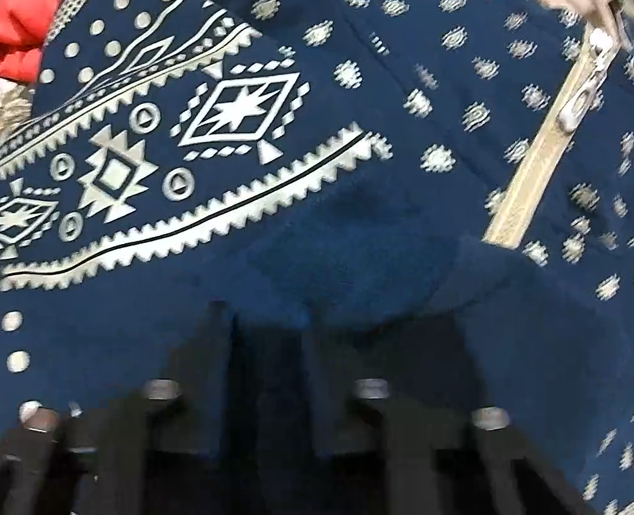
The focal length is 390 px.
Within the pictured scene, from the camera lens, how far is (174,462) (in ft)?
0.21

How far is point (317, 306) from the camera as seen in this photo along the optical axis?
0.12 metres

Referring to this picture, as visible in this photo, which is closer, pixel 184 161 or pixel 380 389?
pixel 380 389

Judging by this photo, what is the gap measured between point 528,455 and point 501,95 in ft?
0.43

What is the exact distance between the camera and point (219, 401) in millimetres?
78

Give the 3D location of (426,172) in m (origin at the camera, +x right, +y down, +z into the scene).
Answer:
(0.040, -0.029, 0.135)

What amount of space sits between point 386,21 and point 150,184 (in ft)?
0.37

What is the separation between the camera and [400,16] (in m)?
0.14

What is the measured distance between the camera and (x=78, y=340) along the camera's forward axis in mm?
111

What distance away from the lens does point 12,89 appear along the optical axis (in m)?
0.19

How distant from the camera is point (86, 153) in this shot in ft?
0.42

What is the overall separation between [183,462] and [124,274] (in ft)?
0.25

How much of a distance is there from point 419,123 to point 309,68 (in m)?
0.04

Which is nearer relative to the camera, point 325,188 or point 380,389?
point 380,389

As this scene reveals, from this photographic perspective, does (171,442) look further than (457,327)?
No

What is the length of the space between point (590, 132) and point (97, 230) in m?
0.20

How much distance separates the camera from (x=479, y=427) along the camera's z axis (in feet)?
0.23

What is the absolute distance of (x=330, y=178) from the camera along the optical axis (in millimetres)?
124

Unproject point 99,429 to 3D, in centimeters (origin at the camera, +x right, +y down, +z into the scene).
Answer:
(-4.2, 3.6, 6.5)

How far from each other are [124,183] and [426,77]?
12.2cm

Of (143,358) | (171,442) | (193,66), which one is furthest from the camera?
(193,66)

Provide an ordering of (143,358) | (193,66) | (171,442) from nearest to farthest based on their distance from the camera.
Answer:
(171,442), (143,358), (193,66)

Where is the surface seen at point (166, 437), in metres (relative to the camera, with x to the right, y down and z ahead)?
(-0.028, 0.036, 0.066)
